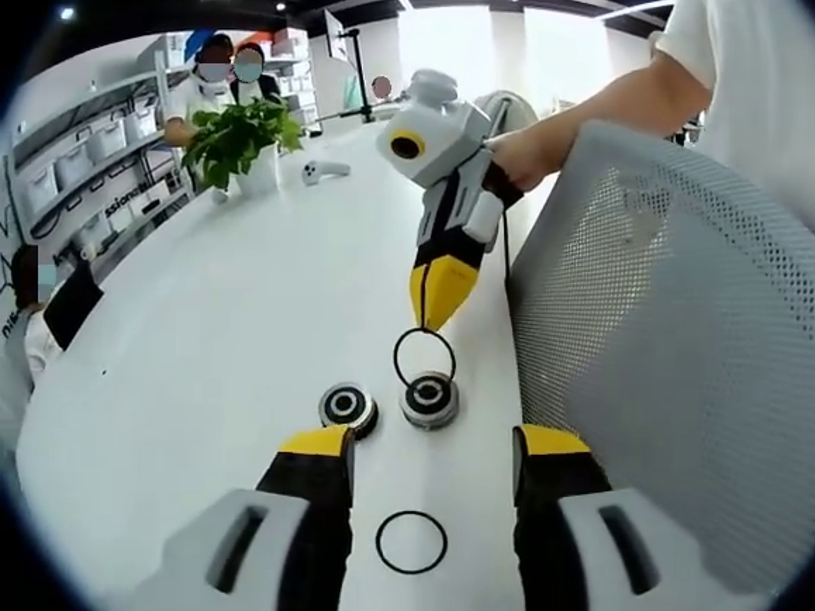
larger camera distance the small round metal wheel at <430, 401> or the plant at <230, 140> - the plant
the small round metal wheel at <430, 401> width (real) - 0.039 metres
